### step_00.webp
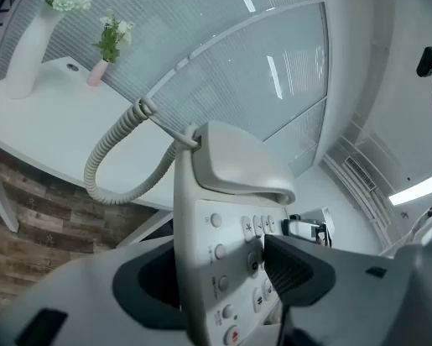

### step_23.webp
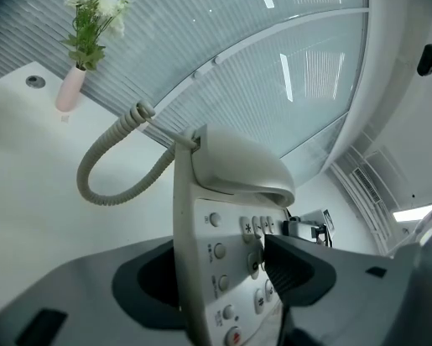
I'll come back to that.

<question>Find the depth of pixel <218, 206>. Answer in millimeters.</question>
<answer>73 millimeters.</answer>
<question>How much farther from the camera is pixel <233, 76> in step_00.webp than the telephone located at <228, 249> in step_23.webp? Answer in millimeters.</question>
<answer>658 millimeters.</answer>
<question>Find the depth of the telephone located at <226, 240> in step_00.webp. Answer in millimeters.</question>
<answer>68 millimeters.</answer>
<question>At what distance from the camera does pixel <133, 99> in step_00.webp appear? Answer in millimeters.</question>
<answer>621 millimeters.</answer>
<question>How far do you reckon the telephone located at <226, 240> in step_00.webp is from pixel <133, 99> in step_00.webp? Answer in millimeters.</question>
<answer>880 millimeters.</answer>
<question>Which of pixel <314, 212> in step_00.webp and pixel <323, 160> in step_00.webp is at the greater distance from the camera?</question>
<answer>Pixel <323, 160> in step_00.webp.</answer>
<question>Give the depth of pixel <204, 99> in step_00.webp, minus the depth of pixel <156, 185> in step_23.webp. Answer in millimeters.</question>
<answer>380 millimeters.</answer>
